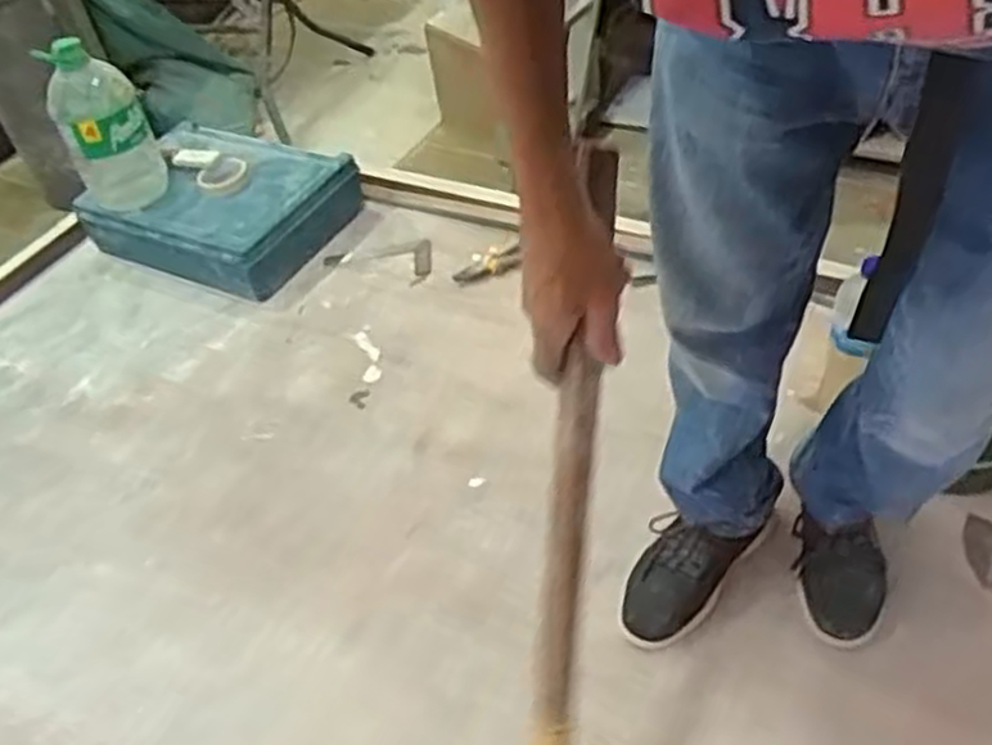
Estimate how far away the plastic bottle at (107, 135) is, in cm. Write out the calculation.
Edge pixels: (60, 37), (142, 209)
Physical size ≈ 34.3 cm
Size in the image = sqrt((142 - 60)^2 + (209 - 37)^2) = 191 px
Focal length ≈ 910 px
Depth = focal length * physical size / size in the image = 910 * 34.3 / 191 = 163.4 cm
